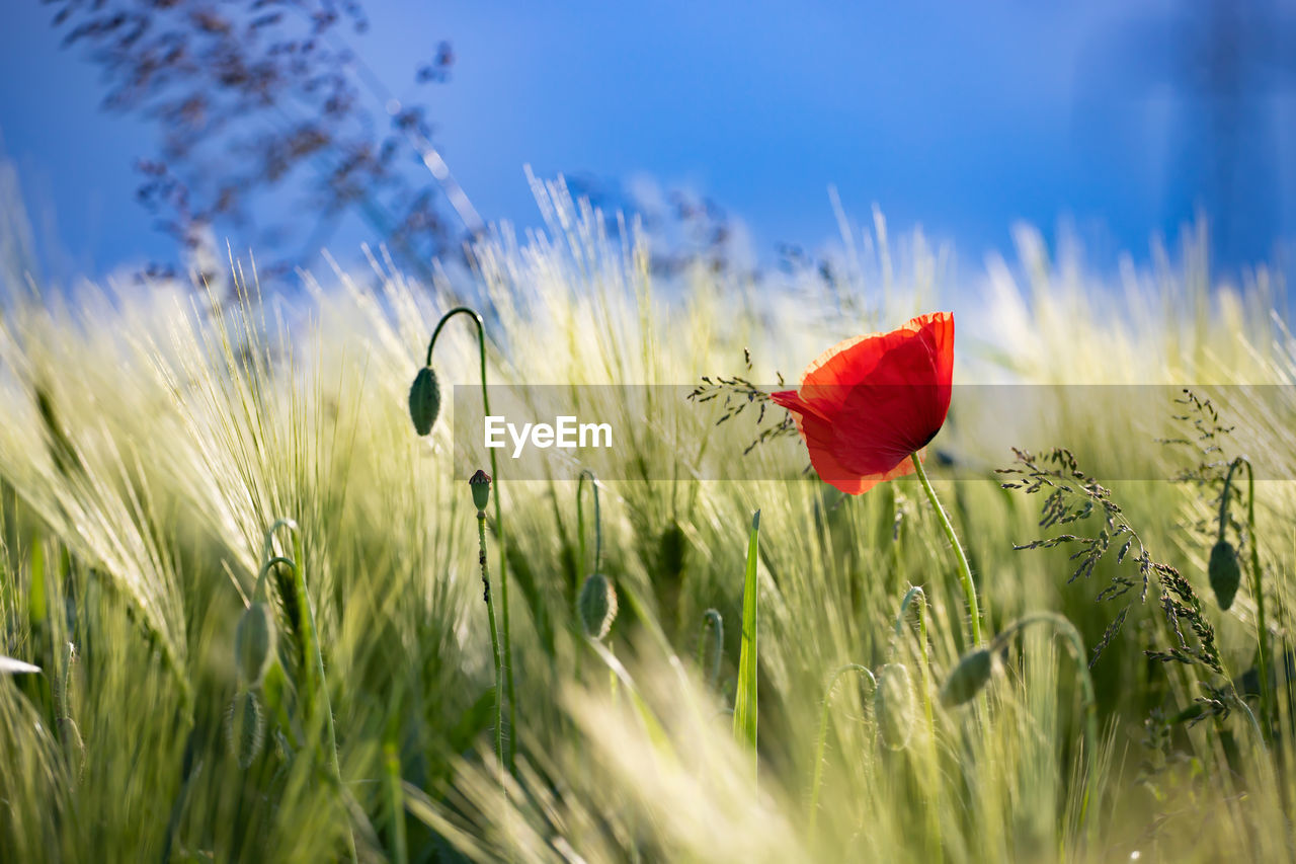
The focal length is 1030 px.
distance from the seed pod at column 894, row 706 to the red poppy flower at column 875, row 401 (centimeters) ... 8
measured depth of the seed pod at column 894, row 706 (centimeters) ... 25
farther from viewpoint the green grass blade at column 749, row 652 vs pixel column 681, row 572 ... pixel column 681, row 572
